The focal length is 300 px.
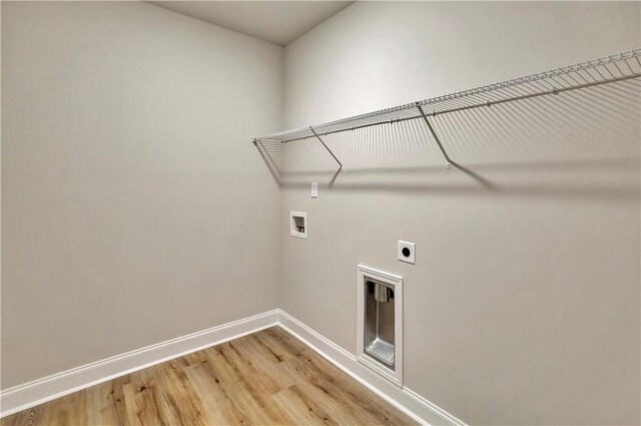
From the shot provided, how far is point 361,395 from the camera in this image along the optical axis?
186 centimetres

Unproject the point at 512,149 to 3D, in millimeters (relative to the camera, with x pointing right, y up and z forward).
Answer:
(800, 263, 1263)

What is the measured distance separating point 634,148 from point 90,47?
8.81 feet

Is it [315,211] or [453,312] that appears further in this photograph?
[315,211]

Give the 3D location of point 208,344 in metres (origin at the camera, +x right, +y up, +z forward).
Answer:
(-0.88, -1.04, 2.40)

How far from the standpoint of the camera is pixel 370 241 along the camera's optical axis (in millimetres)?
1908

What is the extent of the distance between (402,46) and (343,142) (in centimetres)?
66

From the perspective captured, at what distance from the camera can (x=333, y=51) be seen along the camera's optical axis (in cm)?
213

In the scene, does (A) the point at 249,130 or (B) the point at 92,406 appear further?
(A) the point at 249,130

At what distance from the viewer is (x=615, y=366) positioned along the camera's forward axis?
1.06m

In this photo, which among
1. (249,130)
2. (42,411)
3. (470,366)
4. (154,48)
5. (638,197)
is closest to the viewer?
(638,197)

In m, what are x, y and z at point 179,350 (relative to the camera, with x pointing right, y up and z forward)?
(-1.06, -1.03, 2.27)

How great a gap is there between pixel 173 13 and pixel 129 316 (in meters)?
2.12

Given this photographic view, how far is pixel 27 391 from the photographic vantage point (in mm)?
1741

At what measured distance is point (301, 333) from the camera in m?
2.52

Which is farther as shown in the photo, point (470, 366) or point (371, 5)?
point (371, 5)

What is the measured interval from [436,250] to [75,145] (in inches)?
85.6

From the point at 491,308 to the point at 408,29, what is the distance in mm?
1480

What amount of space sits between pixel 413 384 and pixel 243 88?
240 centimetres

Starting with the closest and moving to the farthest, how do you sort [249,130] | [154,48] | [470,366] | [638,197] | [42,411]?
[638,197] < [470,366] < [42,411] < [154,48] < [249,130]

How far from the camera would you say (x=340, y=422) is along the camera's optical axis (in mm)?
1654

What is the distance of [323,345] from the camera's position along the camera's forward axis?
7.54ft

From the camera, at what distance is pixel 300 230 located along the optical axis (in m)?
2.54
